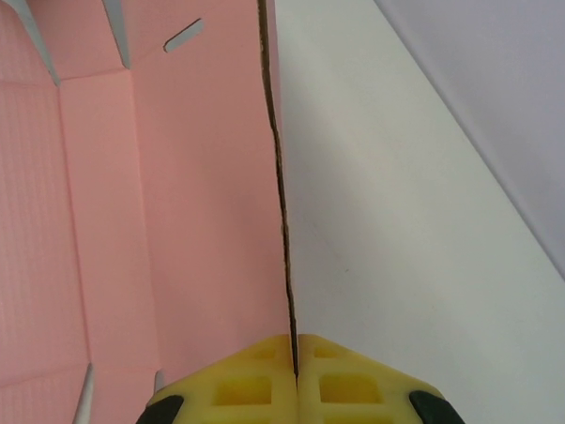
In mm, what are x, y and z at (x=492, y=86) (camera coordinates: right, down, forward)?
(244, -146, 418)

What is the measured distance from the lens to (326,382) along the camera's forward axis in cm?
7.1

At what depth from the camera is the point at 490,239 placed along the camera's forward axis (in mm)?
388

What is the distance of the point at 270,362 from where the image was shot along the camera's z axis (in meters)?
0.077

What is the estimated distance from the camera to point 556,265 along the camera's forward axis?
0.452 m

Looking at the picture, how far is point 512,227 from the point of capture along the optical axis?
0.415m

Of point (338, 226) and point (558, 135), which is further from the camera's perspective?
point (558, 135)

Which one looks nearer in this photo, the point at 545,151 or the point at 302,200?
the point at 302,200

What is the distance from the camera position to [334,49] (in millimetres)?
371

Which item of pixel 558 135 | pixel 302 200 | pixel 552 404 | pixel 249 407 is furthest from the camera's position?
pixel 558 135

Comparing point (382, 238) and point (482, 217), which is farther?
point (482, 217)

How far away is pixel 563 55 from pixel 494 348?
298mm

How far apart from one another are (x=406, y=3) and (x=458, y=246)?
0.303m

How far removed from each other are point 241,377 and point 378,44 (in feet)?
1.381

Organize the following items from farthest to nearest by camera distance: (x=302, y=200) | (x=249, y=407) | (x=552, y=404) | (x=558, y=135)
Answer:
(x=558, y=135) → (x=552, y=404) → (x=302, y=200) → (x=249, y=407)

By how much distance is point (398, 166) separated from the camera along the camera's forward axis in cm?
35.7

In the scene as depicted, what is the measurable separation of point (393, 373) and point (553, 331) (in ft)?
1.398

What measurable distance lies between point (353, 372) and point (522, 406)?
1.186 feet

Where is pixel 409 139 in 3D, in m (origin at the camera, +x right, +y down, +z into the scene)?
(0.133, -0.076, 0.379)

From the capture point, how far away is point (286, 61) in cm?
33.2

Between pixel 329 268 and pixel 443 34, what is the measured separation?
33.4 cm

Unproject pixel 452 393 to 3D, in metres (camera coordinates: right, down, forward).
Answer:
(0.140, 0.150, 0.298)

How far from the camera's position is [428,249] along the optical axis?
0.339m
